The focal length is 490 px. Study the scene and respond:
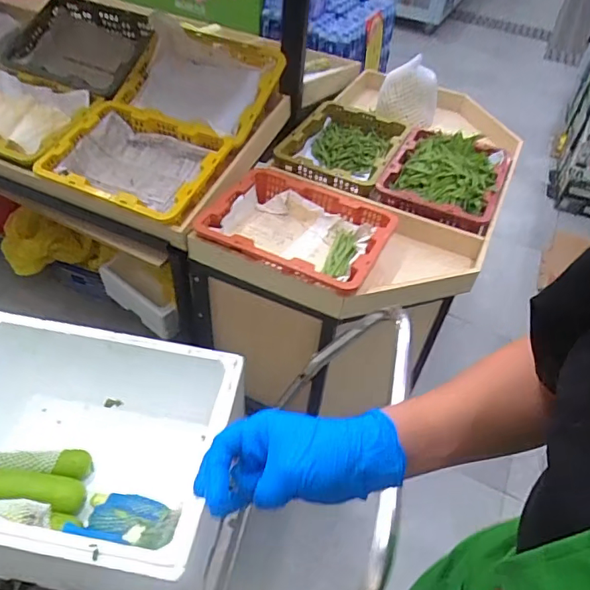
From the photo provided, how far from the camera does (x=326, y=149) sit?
4.775 ft

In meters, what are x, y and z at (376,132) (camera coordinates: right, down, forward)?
(0.253, -0.503, 1.503)

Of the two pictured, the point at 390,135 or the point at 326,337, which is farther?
the point at 390,135

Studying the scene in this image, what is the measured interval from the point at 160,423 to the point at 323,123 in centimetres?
99.9

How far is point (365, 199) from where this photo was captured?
1215 millimetres

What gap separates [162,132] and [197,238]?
1.232 ft

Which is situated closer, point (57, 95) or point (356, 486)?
point (356, 486)

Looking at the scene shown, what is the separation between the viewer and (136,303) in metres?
1.573

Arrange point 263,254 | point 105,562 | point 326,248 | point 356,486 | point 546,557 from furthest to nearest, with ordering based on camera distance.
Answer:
point 326,248 → point 263,254 → point 105,562 → point 356,486 → point 546,557

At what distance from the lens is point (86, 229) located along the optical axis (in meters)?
1.235

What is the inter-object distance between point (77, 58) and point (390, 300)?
4.163 feet

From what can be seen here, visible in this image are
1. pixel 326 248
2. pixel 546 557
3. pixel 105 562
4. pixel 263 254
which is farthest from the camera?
pixel 326 248

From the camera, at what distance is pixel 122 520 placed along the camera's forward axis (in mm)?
1009

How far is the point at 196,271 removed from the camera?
3.672 ft

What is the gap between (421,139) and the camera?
1.479 meters

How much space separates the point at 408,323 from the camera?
0.812 metres

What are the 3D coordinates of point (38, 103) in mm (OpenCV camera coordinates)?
(-744, -555, 1411)

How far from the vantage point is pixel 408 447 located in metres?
0.391

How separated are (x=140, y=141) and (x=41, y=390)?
68.6 centimetres

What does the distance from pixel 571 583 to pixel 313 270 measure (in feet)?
2.636

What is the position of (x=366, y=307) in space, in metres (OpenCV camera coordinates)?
(0.149, 0.027, 1.016)

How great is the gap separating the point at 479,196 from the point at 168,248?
80.2cm
